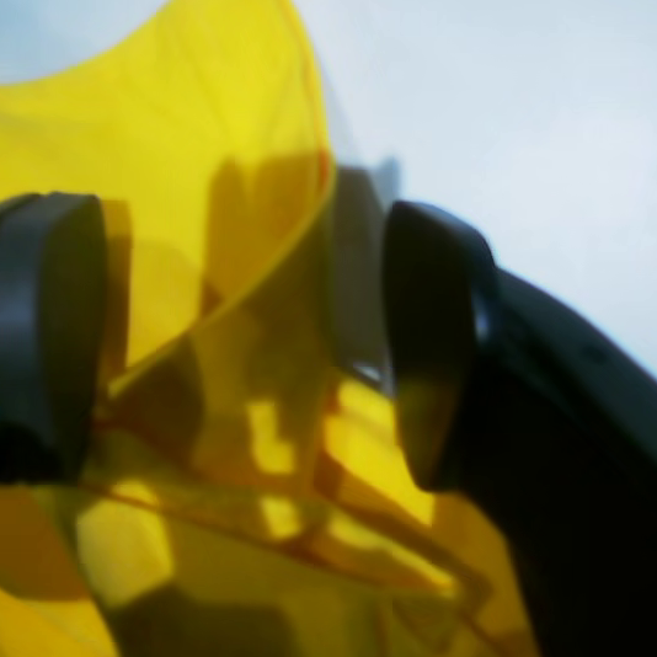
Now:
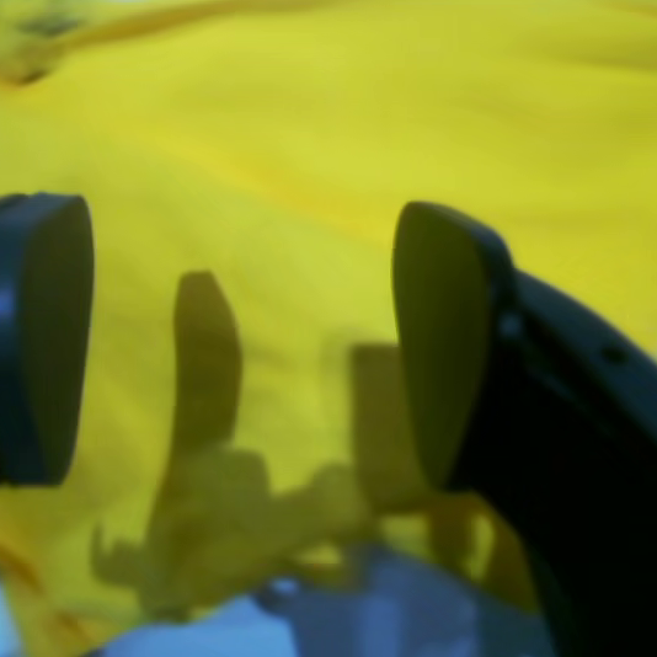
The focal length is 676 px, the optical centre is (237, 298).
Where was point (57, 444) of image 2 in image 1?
on the gripper
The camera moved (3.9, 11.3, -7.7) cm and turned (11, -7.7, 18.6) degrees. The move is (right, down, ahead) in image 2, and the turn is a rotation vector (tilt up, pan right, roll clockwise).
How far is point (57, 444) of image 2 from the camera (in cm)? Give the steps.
Same point in image 1: it moves with the camera, so can't triangulate
Depth by eye ≈ 9.3 cm
